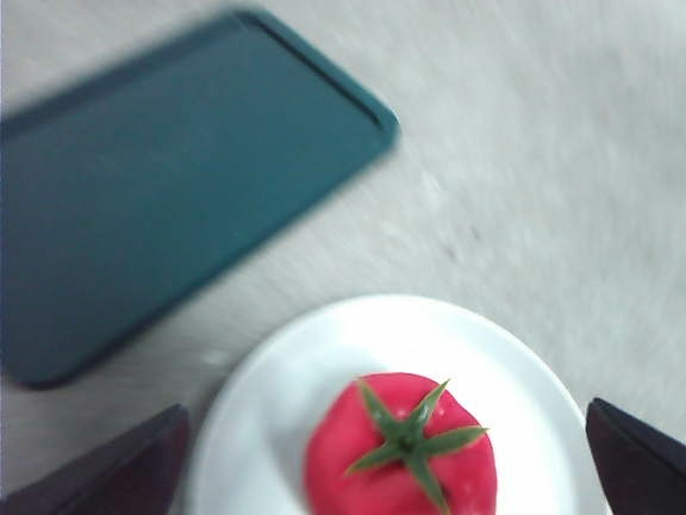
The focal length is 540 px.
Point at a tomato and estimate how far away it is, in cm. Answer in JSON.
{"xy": [400, 500], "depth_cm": 19.7}
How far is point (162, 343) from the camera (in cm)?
27.5
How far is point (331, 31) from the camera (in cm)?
41.6
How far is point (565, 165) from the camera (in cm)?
38.5
